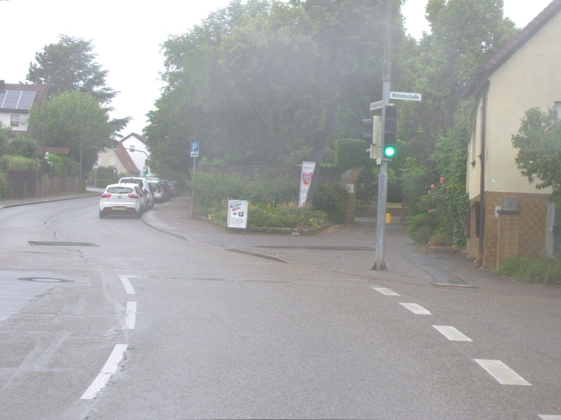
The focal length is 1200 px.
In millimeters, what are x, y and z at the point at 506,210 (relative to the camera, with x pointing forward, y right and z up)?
(26698, 5023, -12)

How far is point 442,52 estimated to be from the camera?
195 feet

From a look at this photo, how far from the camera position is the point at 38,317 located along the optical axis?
44.9 feet

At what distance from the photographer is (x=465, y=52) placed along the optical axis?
5989cm

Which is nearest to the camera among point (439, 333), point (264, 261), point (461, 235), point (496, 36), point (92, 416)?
point (92, 416)

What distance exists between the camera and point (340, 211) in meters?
46.8

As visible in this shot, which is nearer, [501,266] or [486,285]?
[486,285]

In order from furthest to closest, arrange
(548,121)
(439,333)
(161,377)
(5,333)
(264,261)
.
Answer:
(264,261) > (548,121) > (439,333) > (5,333) > (161,377)

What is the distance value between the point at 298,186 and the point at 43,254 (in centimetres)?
2198

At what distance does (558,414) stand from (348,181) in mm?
39577

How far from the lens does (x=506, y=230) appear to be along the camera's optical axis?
26.6 metres

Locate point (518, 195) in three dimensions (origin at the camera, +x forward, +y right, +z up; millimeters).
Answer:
(26620, 5256, 331)

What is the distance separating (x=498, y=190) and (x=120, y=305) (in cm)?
1344

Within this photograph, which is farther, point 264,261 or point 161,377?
point 264,261

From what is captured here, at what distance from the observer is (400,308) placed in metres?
16.9

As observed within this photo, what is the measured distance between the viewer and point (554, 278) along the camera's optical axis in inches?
917

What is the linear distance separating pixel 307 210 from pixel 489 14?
22.9 metres

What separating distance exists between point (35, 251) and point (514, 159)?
10758mm

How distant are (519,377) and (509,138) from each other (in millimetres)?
16651

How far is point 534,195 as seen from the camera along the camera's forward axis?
26598 mm

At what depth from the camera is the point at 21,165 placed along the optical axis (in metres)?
78.1

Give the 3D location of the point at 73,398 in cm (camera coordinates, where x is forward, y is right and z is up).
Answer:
(877, -151, -137)

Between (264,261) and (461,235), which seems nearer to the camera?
(264,261)
